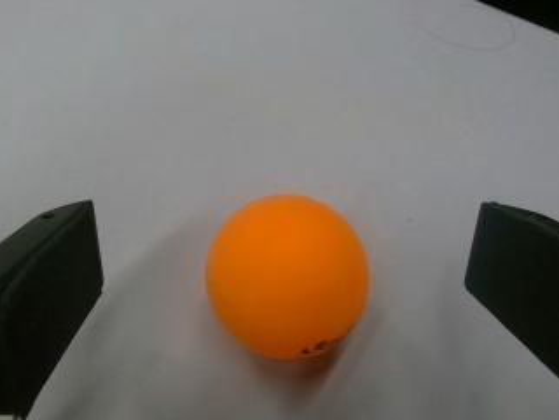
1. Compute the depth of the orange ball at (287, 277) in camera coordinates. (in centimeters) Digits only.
8.1
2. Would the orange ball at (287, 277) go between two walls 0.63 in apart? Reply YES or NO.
NO
